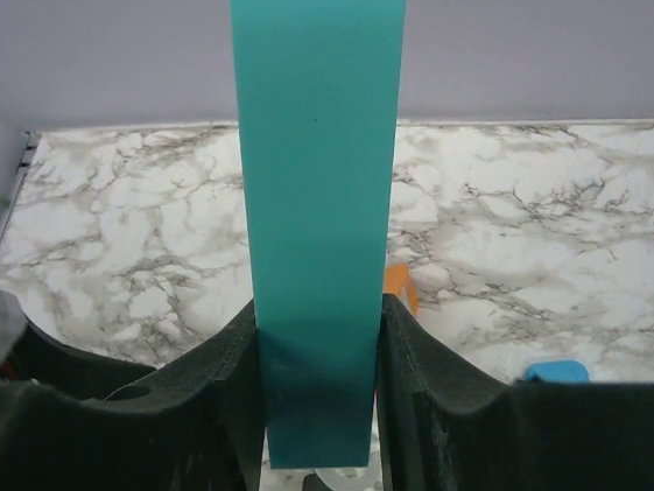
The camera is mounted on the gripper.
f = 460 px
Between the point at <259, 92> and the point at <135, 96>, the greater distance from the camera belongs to the point at <135, 96>.
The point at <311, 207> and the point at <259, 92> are 25 mm apart.
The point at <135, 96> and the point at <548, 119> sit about 532 mm from each other.
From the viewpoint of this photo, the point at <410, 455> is 72 mm away.
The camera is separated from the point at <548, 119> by 527 mm.
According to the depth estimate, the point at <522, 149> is 521 mm from the camera.
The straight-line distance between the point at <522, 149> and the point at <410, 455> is 519 mm.
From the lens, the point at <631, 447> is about 30 mm away.
